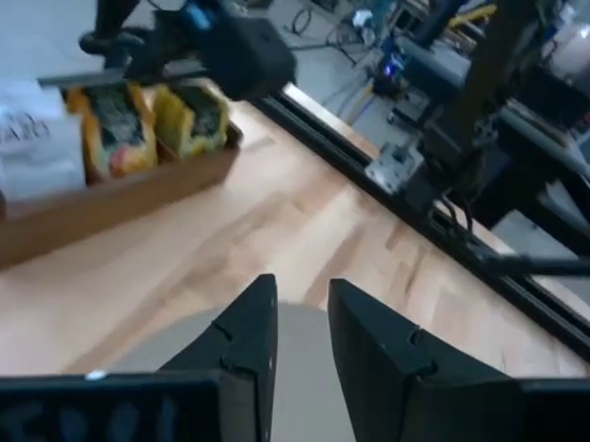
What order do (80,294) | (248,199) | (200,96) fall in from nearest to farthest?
(80,294) < (200,96) < (248,199)

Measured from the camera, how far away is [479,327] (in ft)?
1.614

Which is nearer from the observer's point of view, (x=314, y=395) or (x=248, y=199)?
(x=314, y=395)

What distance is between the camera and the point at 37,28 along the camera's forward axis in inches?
83.80

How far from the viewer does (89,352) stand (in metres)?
0.245

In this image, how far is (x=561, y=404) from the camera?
3.8 centimetres

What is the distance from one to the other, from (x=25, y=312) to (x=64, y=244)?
61 mm

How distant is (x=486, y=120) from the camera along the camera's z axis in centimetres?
49.6

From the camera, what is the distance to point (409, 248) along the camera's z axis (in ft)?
1.786

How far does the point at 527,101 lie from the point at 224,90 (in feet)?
2.912

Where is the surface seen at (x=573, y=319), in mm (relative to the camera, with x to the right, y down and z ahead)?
(393, 140, 582)

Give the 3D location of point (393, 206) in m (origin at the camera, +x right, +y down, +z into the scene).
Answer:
(0.143, -0.021, 0.592)

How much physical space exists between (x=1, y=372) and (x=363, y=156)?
1.742 feet

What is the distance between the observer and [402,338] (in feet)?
0.239

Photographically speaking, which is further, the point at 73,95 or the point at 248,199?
the point at 248,199

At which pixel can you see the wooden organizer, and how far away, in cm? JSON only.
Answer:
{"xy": [84, 211], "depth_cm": 28.4}

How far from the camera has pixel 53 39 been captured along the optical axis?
2130 mm

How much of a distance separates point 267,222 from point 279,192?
2.66 inches
